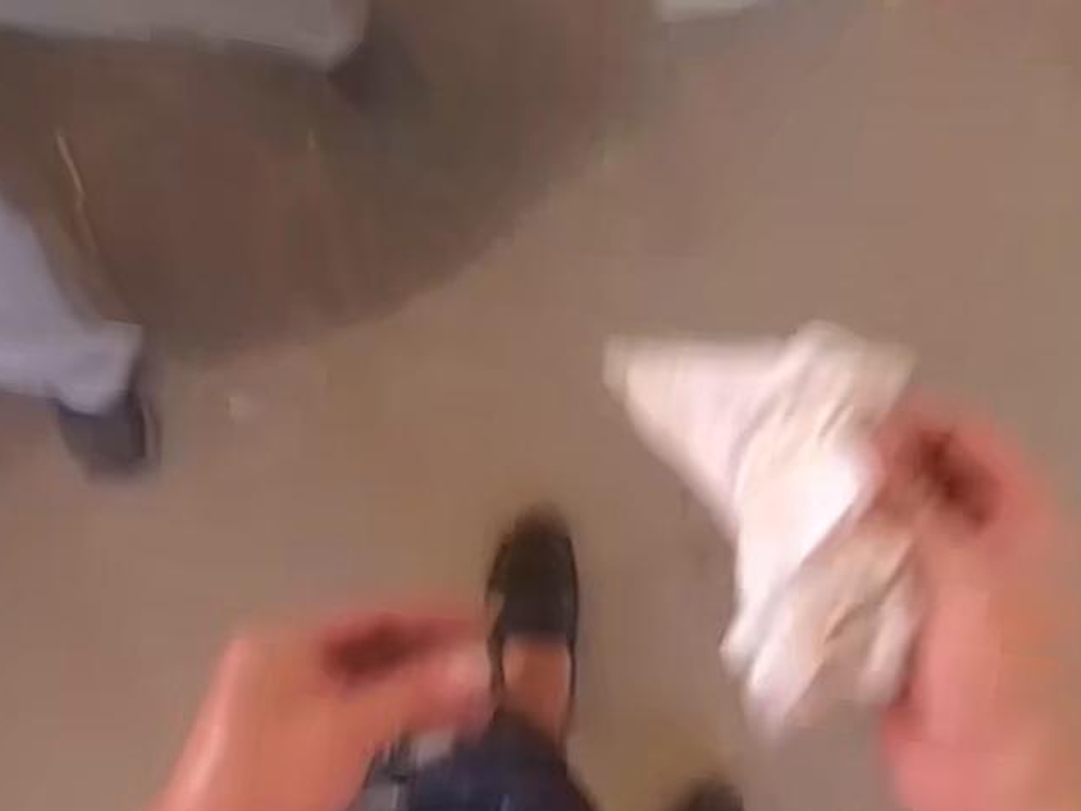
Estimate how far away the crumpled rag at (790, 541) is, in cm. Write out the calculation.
Edges: (770, 339), (772, 737)
Physical span ≈ 12.3 cm
Apparent span = √((772 - 770)² + (737 - 339)²) = 398 px
Focal length ≈ 1210 px
Depth = focal length × physical span / apparent span = 1210 × 12.3 / 398 = 37.4 cm
